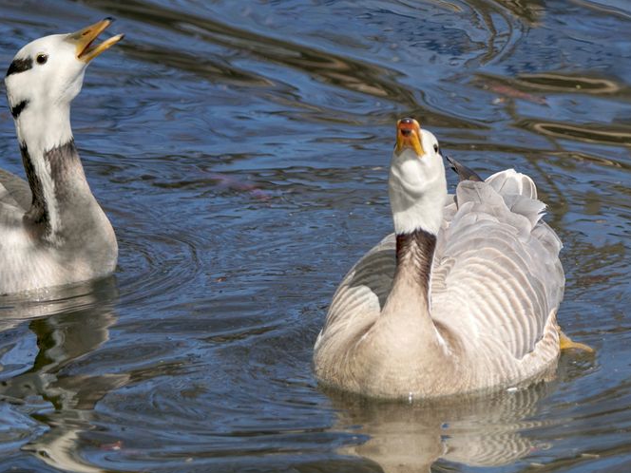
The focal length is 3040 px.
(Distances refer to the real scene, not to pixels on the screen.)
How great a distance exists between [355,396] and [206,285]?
128 inches

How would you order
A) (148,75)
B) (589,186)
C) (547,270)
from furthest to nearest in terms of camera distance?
(148,75)
(589,186)
(547,270)

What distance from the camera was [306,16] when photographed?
27086 mm

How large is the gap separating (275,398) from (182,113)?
8881 mm

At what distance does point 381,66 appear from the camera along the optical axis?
82.9ft

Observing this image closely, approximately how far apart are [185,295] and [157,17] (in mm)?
9912

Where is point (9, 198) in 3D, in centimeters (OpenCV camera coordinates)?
(-193, -24, 1921)

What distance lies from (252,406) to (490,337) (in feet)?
4.83

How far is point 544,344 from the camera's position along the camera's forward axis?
1607 centimetres

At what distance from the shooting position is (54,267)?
18.6m

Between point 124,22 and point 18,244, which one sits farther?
point 124,22

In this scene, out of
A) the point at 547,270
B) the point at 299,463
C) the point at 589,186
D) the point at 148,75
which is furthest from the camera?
the point at 148,75

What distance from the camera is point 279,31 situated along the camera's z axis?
26.7 meters

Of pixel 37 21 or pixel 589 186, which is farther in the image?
pixel 37 21

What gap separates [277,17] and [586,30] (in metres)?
2.95

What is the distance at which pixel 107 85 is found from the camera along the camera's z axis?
24.9 metres

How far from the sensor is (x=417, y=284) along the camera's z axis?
1477 centimetres

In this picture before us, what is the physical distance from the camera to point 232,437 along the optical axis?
1411 centimetres

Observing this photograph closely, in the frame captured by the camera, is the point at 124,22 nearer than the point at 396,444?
No

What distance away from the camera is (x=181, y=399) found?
15.0m

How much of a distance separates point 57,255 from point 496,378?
4154 mm

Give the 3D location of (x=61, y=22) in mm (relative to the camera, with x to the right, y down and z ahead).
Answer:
(-2282, -1924, 27342)

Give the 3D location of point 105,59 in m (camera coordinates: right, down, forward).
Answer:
(-1.78, -1.51, 25.94)
